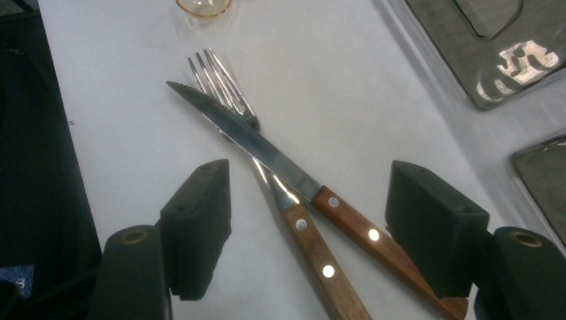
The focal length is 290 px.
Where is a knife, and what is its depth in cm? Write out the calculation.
Location: (370, 238)
Edge pixels: (312, 203), (326, 187)
Size in the image = √((326 - 312)² + (203 - 187)²) = 21 px
Physical size ≈ 1.2 cm
Depth = focal length × physical size / size in the image = 290 × 1.2 / 21 = 16.6 cm
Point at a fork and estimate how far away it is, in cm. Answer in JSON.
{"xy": [216, 84], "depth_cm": 18.2}
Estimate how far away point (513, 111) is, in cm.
19.6
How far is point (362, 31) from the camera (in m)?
0.204
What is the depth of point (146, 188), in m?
0.161
